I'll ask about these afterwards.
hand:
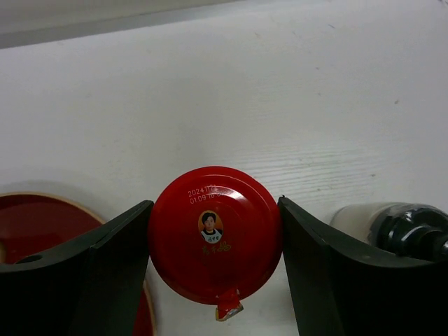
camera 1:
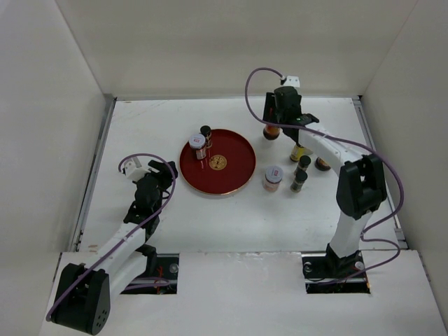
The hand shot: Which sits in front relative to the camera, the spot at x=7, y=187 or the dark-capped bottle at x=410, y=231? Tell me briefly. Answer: Should be the dark-capped bottle at x=410, y=231.
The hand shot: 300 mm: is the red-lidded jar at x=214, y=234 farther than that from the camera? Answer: Nope.
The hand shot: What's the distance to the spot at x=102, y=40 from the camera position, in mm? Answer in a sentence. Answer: The camera is 346 mm from the spot at x=102, y=40.
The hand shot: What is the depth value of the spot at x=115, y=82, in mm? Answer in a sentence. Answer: The spot at x=115, y=82 sits about 336 mm away.
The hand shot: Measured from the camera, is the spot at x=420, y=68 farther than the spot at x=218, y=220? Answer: Yep.
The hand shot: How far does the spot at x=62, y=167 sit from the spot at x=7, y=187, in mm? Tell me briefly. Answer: About 71 mm apart.
